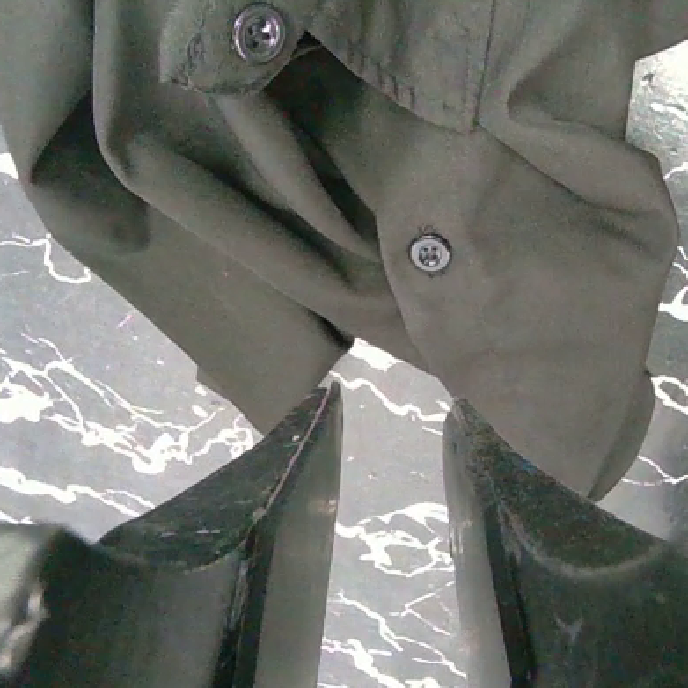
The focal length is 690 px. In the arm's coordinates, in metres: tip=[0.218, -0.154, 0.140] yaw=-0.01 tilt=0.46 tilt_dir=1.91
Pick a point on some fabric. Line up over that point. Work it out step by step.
Fabric: pixel (442, 95)
Going straight down, the gripper lands at: (434, 274)
Gap right in the picture ≈ 0.002 m
Gap up in the picture ≈ 0.055 m
Picture right, in the arm's axes = (cos(yaw), sin(yaw)) = (cos(-0.01), sin(-0.01)) = (1.000, -0.010)
Picture up, in the arm's axes = (-sin(yaw), cos(yaw)) = (0.010, 1.000)
Move = gap right * picture right + gap up * picture up = 0.002 * (1.000, -0.010) + 0.055 * (0.010, 1.000) = (0.003, 0.055) m
Target = tip + move = (0.218, -0.154) + (0.003, 0.055) = (0.221, -0.099) m
Length of the move = sqrt(0.003^2 + 0.055^2) = 0.055 m
Lined up to begin with (within 0.02 m)? 0.055 >= 0.02, so no
